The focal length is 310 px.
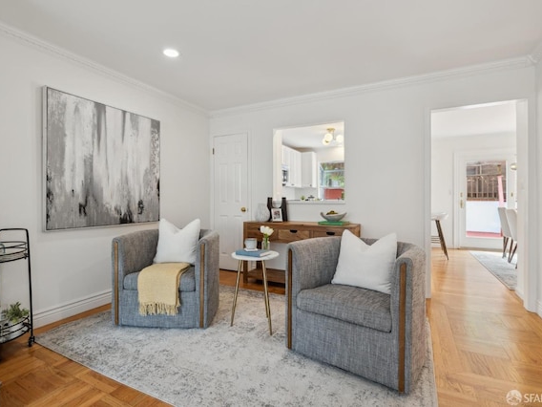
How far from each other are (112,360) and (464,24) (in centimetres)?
348

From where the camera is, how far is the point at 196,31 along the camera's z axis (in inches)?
96.1

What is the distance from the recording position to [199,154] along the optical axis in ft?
14.7

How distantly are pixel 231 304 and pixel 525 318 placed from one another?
267cm

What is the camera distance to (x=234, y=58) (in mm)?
2924

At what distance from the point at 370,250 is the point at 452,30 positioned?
6.06ft

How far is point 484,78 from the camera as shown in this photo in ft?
10.3

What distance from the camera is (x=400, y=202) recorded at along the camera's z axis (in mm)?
3504

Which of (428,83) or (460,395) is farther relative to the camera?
(428,83)

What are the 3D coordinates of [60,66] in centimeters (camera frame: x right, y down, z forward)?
(-187, -122, 273)

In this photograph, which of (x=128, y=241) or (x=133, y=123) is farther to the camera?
(x=133, y=123)

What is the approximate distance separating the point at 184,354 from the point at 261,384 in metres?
0.62

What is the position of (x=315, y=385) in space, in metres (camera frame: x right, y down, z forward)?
(0.25, 1.04, 1.79)

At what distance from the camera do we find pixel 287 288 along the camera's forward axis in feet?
7.10

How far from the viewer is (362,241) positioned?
242cm

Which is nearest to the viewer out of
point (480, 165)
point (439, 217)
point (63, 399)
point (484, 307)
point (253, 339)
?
point (63, 399)

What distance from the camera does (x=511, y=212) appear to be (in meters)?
4.88

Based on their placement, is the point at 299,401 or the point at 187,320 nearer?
the point at 299,401

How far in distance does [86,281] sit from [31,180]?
3.50ft

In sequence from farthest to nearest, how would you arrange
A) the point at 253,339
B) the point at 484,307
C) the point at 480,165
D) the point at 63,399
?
1. the point at 480,165
2. the point at 484,307
3. the point at 253,339
4. the point at 63,399

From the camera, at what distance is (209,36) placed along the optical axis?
253 cm

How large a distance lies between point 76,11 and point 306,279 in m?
2.46

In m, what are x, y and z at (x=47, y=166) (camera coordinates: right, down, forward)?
(-1.89, -0.31, 2.60)
